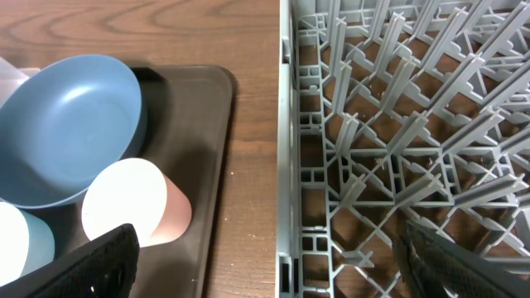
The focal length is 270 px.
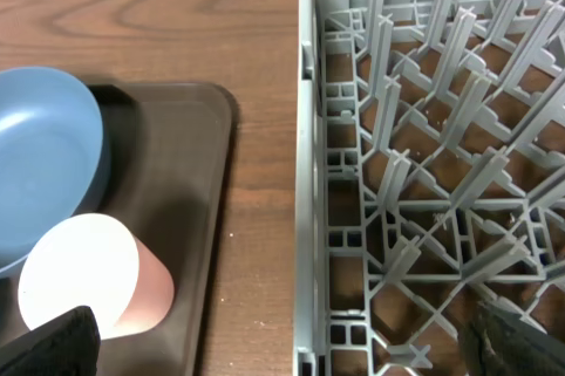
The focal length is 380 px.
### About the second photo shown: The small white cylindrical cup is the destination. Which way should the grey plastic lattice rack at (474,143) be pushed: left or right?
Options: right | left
left

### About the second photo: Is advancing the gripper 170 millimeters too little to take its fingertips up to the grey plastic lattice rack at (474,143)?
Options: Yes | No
Yes

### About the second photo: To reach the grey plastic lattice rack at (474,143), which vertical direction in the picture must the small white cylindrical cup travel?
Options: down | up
up

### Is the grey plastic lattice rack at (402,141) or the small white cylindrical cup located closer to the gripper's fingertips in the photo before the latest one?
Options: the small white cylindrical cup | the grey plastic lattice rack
the small white cylindrical cup

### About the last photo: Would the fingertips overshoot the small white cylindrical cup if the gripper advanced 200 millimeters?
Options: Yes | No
Yes

